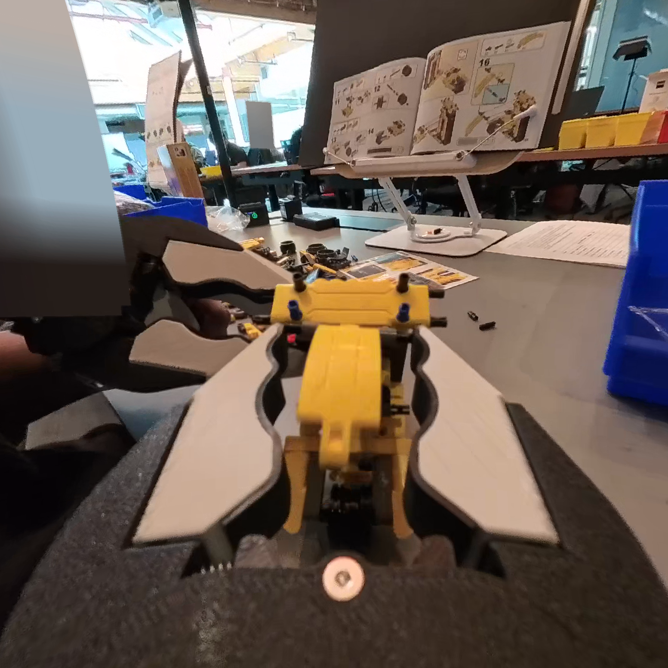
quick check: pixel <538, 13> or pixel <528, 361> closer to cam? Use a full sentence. Checking pixel <538, 13> against pixel <528, 361>, the one with less depth is pixel <528, 361>.
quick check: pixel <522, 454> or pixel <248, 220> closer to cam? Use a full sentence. Checking pixel <522, 454> against pixel <248, 220>, the one with less depth is pixel <522, 454>.
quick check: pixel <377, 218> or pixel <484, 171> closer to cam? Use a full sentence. Checking pixel <377, 218> against pixel <484, 171>, the one with less depth is pixel <484, 171>.
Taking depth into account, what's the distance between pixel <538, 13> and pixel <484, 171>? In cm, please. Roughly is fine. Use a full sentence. The estimated distance from pixel <484, 171> to pixel <538, 13> is 16 cm.
